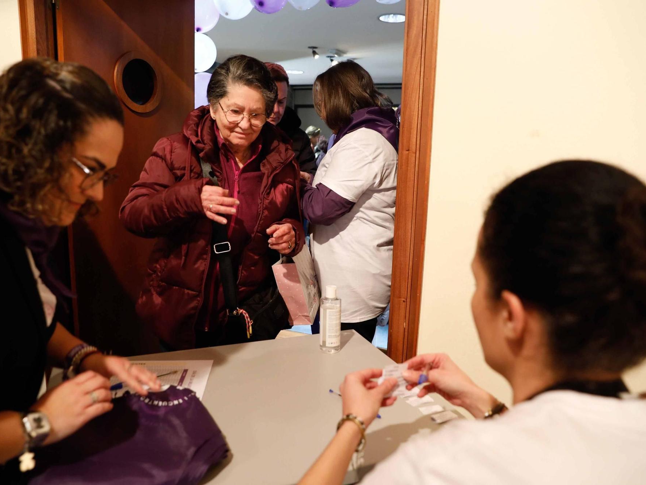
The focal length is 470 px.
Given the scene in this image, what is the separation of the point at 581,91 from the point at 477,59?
35cm

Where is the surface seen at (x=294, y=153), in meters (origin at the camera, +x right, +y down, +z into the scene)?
(-0.11, -0.33, 1.76)

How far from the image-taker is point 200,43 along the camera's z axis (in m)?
4.30

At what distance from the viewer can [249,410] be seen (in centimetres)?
109

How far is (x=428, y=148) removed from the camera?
5.22ft

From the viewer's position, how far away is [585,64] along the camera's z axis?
1485mm

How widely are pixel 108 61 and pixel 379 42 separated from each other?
529 cm

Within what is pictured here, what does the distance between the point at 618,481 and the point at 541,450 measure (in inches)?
3.7

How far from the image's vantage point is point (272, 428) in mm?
1023

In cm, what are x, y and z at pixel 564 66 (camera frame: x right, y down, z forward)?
(76, -56, 149)

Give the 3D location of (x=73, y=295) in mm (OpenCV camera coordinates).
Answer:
(-487, 104, 927)

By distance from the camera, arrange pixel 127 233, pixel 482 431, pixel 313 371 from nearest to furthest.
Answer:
pixel 482 431 → pixel 313 371 → pixel 127 233

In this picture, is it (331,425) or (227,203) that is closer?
(331,425)

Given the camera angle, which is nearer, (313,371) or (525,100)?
(313,371)

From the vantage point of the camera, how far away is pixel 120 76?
2209 mm

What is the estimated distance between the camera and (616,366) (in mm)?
654

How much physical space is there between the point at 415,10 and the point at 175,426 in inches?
54.6

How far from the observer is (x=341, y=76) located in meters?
1.95

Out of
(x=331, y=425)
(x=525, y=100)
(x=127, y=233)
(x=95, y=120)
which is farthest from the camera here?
(x=127, y=233)

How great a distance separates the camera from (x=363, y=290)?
6.26ft

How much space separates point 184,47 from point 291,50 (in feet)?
16.9

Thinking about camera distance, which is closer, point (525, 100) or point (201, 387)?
point (201, 387)

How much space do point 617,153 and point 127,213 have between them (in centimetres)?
161
